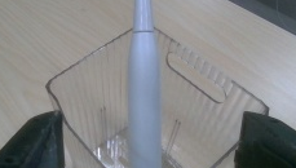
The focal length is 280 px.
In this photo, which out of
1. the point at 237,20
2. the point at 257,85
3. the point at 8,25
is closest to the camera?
the point at 257,85

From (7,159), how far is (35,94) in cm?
25.6

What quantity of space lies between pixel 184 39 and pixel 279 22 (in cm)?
162.0

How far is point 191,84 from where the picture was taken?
20.8 cm

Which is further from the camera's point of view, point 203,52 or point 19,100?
point 203,52

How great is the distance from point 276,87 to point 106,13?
0.837 ft

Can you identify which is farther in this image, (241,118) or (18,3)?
(18,3)

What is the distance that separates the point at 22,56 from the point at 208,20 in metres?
0.276

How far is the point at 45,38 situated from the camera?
0.374 m

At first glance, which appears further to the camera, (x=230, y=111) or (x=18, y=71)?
(x=18, y=71)

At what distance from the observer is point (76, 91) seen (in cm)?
20.2

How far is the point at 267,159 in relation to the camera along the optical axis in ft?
0.277

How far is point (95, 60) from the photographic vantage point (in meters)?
0.199

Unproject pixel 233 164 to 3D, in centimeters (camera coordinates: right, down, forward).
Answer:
(8.1, 7.8, 27.0)

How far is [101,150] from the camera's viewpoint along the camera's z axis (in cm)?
26.5

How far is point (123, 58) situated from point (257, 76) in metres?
0.216

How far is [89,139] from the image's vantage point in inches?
9.75

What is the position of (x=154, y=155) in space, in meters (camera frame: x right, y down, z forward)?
(0.004, 0.050, 0.193)

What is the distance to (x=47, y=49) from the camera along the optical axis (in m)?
0.358

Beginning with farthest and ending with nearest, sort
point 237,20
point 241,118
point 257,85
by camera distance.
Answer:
point 237,20 → point 257,85 → point 241,118

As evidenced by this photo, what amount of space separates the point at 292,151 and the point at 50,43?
34.5cm

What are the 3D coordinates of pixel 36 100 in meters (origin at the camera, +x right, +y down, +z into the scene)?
(-0.122, 0.018, 0.298)

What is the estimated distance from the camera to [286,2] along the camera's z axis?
78.58 inches
